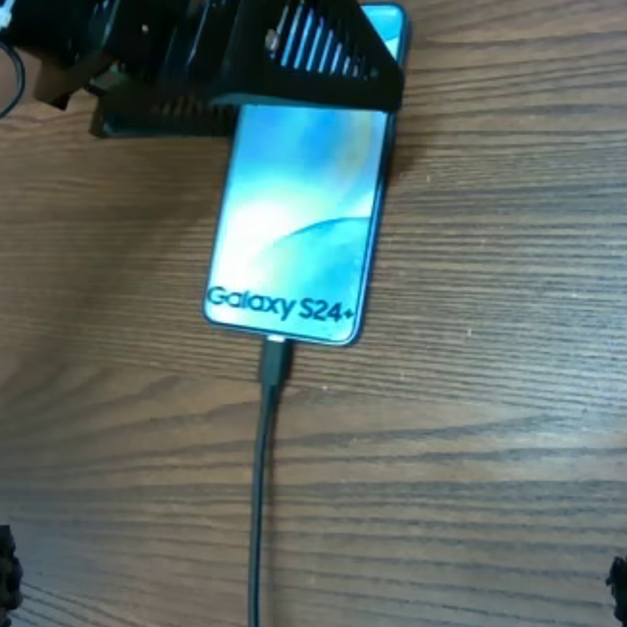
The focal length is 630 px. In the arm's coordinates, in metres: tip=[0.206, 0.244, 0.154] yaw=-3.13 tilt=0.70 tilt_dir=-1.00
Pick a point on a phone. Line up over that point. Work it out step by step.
Phone: at (310, 152)
Spot straight below the gripper: (502, 463)
Offset right in the picture ≈ -0.082 m
Offset up in the picture ≈ 0.140 m
Picture right, in the arm's axes = (cos(yaw), sin(yaw)) = (cos(-3.13), sin(-3.13)) = (-1.000, -0.012)
Picture up, in the arm's axes = (-sin(yaw), cos(yaw)) = (0.012, -1.000)
Move = offset right × picture right + offset up × picture up = -0.082 × (-1.000, -0.012) + 0.140 × (0.012, -1.000) = (0.084, -0.139) m
Goal = tip + move = (0.206, 0.244) + (0.084, -0.139) = (0.290, 0.105) m
Length of the move = √(0.084² + (-0.139)²) = 0.162 m
Lined up already (within 0.02 m)? 0.162 ≥ 0.02, so no
